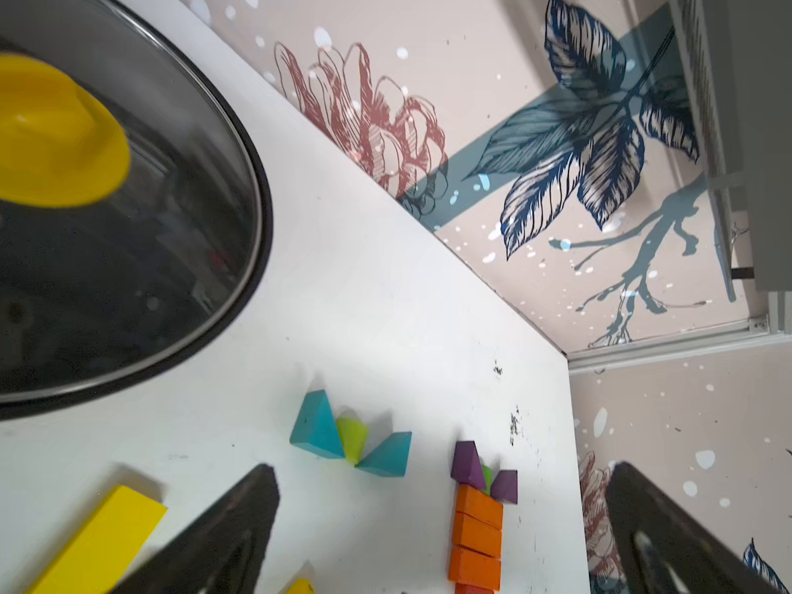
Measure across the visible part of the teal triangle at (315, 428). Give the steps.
Real size: about 3.6 cm
Edges: (291, 436), (335, 422)
Apparent size = sqrt((335 - 291)^2 + (436 - 422)^2) = 46 px
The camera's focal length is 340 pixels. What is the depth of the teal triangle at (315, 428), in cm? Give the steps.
Distance from the camera = focal length * real size / apparent size = 340 * 3.6 / 46 = 26.6 cm
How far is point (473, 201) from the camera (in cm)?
52.4
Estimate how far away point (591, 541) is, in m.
0.715
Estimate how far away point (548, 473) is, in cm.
62.8
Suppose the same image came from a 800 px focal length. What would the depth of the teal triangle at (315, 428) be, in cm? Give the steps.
Distance from the camera = focal length * real size / apparent size = 800 * 3.6 / 46 = 62.6 cm
